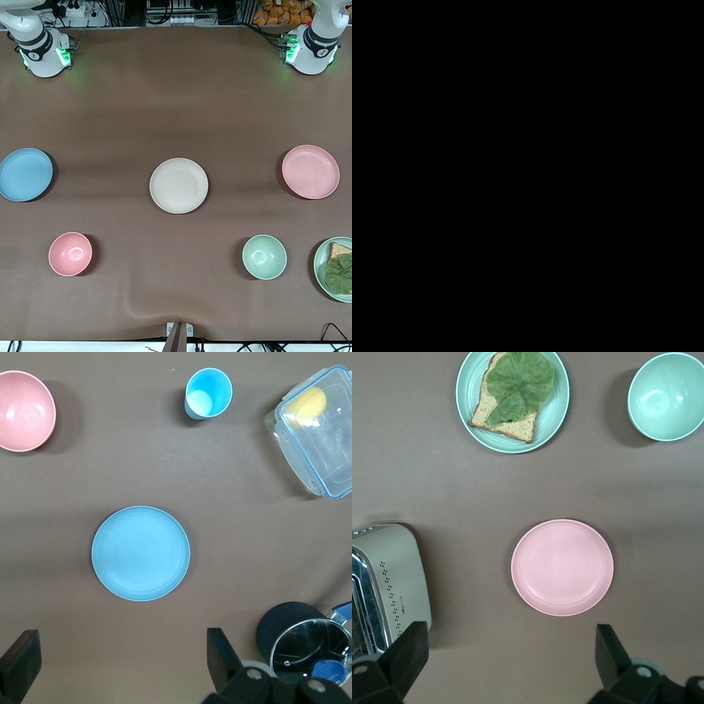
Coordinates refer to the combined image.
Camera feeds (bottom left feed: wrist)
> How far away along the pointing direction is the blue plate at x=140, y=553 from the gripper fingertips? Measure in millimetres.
431 mm
